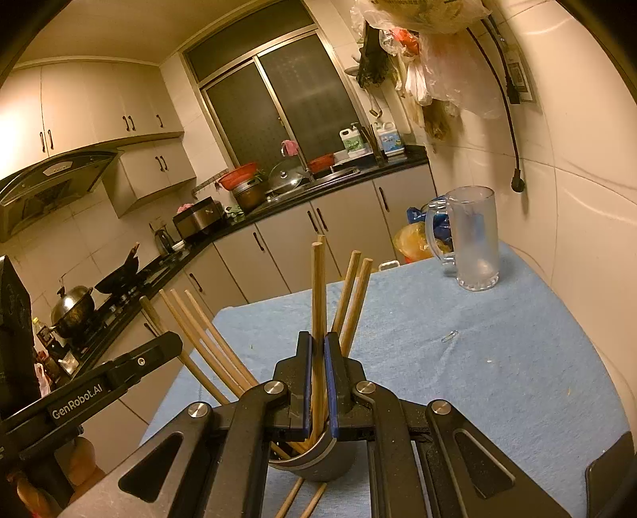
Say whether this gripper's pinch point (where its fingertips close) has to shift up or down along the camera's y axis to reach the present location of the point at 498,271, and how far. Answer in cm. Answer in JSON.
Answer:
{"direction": "up", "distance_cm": 4.3}

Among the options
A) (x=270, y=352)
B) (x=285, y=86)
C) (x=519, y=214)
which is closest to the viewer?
(x=270, y=352)

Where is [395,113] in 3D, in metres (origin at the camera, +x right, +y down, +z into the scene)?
(0.518, -1.025, 1.247)

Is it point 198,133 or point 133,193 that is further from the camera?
point 198,133

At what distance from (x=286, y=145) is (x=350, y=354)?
4.919 ft

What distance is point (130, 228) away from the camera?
140.3cm

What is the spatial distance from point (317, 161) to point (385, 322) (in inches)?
63.10

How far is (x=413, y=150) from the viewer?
1298mm

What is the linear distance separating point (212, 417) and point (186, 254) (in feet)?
5.001

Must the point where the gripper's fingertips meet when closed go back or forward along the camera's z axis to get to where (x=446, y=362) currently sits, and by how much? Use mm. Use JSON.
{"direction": "forward", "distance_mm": 128}

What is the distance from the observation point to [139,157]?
123.6 centimetres

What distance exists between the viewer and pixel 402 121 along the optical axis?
117.9cm

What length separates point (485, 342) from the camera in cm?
24.9

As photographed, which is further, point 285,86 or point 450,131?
point 285,86

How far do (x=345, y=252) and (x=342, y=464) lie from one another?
1.325 m

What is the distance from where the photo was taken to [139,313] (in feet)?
2.960

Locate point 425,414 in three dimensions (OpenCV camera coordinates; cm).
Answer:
(3.6, 4.5, 6.4)

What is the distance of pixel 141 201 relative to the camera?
4.434ft

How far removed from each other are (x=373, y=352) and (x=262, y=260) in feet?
4.354

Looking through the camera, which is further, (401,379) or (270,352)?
(270,352)

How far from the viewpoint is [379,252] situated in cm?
142.6

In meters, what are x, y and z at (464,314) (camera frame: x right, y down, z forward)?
(0.219, 0.057, 0.304)

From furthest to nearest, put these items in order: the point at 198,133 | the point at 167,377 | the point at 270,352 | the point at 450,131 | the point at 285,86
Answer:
1. the point at 198,133
2. the point at 285,86
3. the point at 167,377
4. the point at 450,131
5. the point at 270,352

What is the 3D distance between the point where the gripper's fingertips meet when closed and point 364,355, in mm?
221

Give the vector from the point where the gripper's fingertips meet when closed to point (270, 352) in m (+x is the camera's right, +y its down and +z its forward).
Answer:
(-0.076, 0.097, 0.276)

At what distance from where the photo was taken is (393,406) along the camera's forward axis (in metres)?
0.067

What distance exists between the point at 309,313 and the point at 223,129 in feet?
6.407
